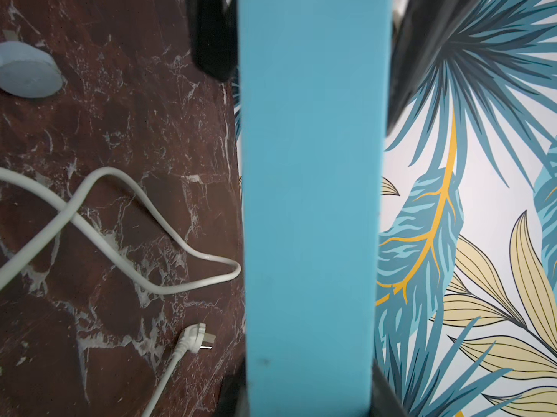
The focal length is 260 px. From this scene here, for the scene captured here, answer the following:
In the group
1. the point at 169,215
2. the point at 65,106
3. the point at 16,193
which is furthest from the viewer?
the point at 169,215

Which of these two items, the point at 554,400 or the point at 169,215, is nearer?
the point at 169,215

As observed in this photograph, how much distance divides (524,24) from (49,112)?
759 millimetres

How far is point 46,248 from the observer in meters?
0.233

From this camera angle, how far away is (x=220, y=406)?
0.069m

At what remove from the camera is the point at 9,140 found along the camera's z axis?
21.8 cm

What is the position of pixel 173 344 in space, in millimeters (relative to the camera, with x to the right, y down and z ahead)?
(-132, 163, 353)

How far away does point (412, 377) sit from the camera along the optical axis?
1.689 ft

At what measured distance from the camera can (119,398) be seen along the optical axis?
0.279m

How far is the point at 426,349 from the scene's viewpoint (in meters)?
0.508

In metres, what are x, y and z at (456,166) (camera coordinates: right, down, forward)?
(0.367, -0.080, 0.492)

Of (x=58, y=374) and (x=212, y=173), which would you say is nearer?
(x=58, y=374)

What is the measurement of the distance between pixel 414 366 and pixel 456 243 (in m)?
0.255

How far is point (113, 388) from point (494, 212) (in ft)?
2.113

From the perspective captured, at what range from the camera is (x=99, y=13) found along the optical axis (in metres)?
0.295

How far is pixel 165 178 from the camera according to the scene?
36.5 centimetres

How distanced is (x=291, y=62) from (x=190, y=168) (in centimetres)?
39.1

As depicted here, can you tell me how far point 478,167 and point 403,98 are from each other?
0.565m

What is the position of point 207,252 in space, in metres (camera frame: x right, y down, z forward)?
(-0.113, 0.068, 0.443)

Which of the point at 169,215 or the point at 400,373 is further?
the point at 400,373

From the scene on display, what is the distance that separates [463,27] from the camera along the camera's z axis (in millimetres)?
485

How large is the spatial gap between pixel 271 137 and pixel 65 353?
28.1 cm

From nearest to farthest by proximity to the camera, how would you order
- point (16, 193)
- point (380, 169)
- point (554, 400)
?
point (380, 169) < point (16, 193) < point (554, 400)
